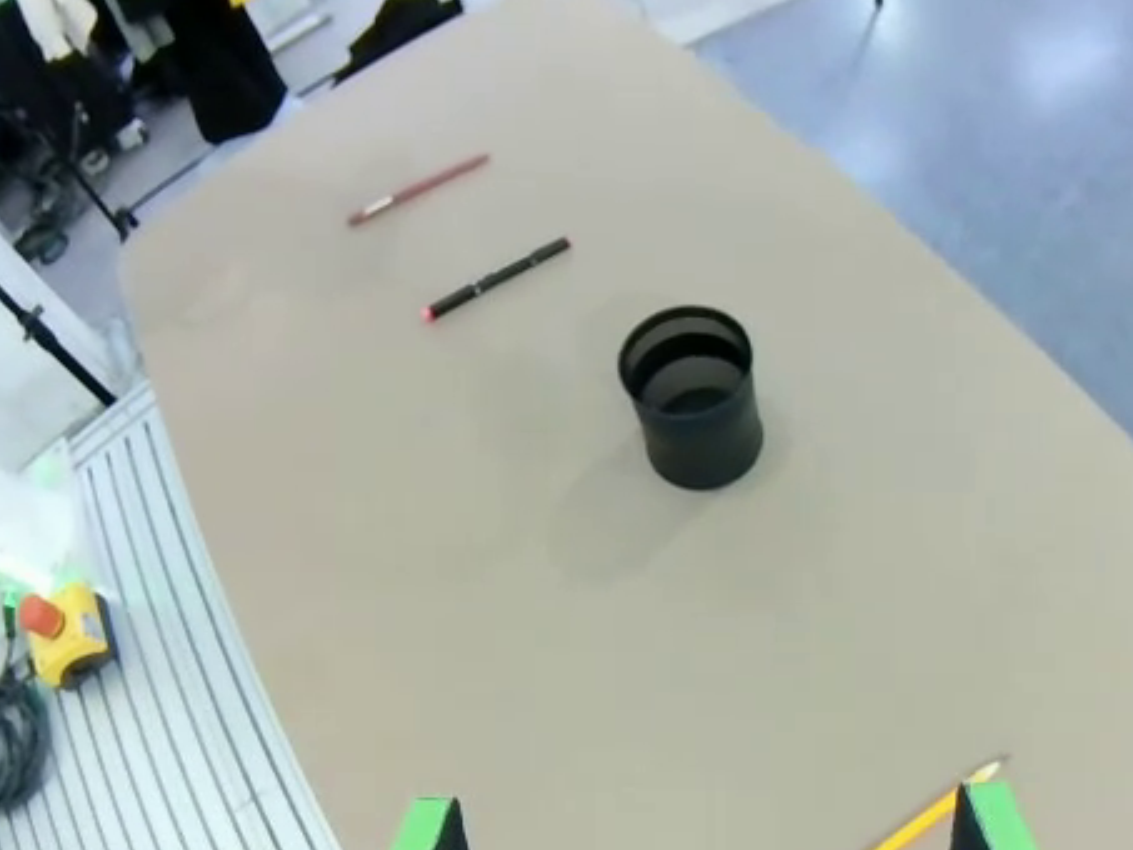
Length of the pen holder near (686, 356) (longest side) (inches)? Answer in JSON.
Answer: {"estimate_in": 4.7}
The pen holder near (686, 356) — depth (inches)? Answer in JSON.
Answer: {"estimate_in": 22.8}
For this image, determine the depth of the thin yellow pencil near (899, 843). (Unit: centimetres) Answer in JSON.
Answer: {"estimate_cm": 50.7}
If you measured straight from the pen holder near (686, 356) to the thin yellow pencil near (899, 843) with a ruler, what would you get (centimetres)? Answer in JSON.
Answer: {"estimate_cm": 33.2}
